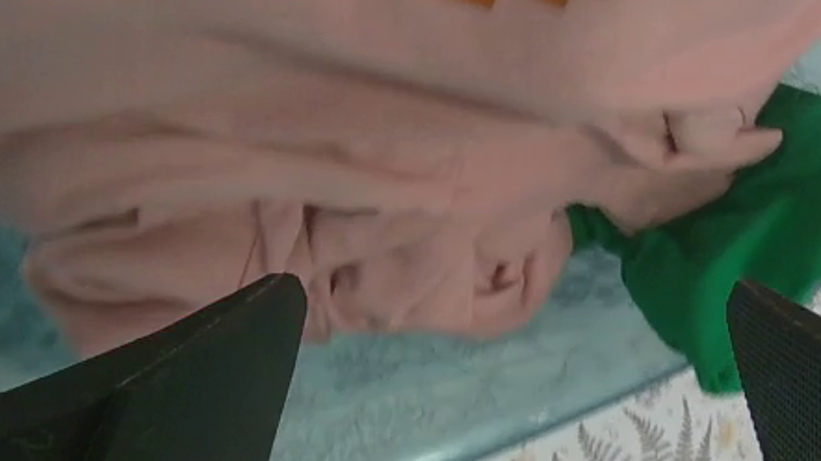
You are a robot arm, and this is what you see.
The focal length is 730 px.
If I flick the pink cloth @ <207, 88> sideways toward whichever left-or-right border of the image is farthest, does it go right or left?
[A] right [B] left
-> A
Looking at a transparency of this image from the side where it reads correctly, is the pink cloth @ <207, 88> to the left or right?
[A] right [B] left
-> B
